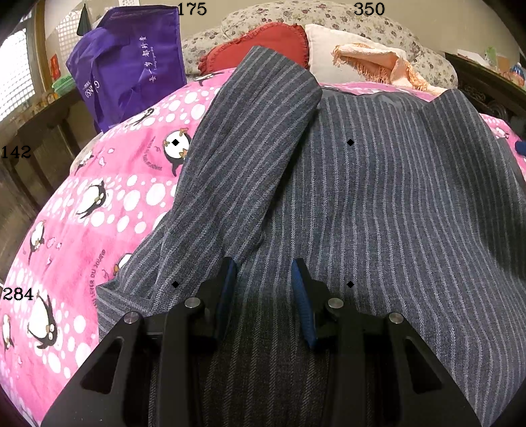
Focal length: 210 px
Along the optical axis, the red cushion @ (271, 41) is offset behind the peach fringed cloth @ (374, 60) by 0.110 m.
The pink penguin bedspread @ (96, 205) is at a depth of 0.152 m.
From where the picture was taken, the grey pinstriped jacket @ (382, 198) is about 0.125 m away.
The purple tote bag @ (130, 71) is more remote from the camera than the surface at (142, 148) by 0.138 m.
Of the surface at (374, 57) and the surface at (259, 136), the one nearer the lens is the surface at (259, 136).
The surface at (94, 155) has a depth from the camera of 0.216 m.
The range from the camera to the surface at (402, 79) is 0.433 m.
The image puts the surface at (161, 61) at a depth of 0.377 m.
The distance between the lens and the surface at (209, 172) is 0.124 m.
